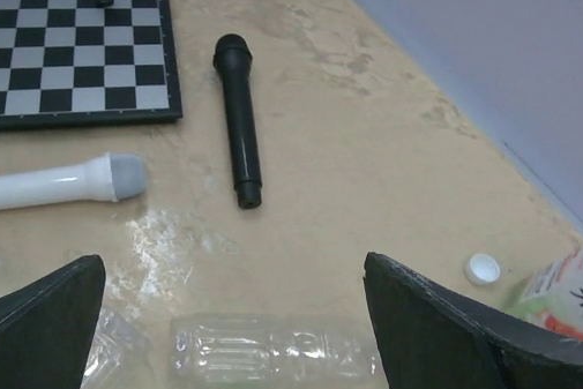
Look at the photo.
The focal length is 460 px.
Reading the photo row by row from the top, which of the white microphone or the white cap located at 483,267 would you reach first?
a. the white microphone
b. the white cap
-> a.
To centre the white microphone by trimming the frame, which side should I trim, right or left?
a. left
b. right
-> b.
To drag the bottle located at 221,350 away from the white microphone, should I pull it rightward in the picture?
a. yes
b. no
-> a.
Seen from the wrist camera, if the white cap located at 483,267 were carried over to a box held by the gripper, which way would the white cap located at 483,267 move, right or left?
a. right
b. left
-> b.
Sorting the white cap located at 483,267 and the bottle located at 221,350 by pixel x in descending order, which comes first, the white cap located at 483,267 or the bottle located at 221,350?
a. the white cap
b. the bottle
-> a.
